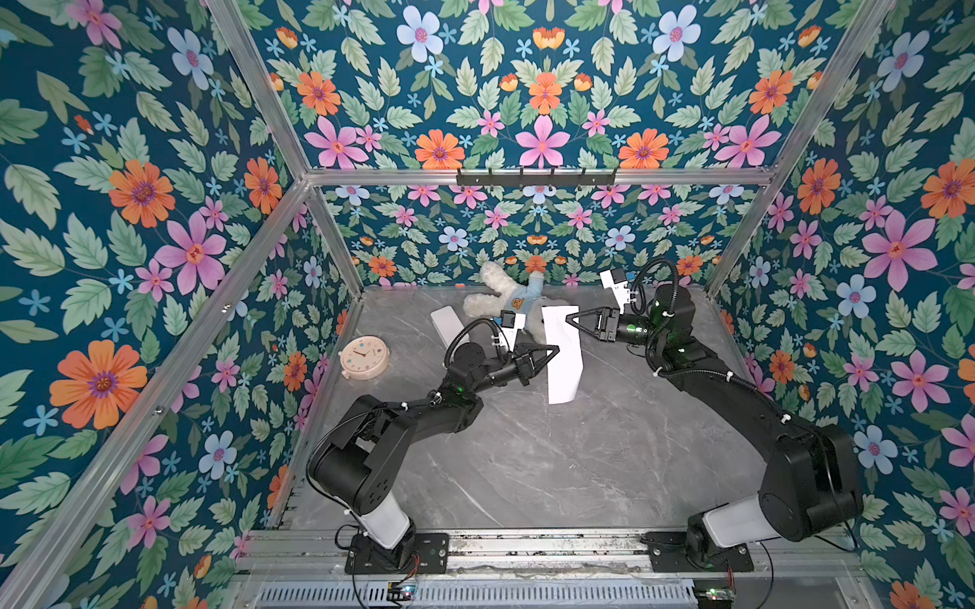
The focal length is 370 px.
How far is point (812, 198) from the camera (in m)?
0.856
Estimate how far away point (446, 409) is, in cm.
62.3
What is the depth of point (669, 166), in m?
0.942
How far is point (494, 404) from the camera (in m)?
0.966
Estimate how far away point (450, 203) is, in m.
1.025
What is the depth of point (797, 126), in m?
0.857
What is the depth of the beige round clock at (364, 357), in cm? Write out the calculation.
Real size: about 14.3 cm
Opposite edges: (339, 357), (390, 357)
Size in the image = 390 - 339 = 51 px
Distance = focal length * real size / size in the image = 370 * 14.3 / 51 = 103.7 cm
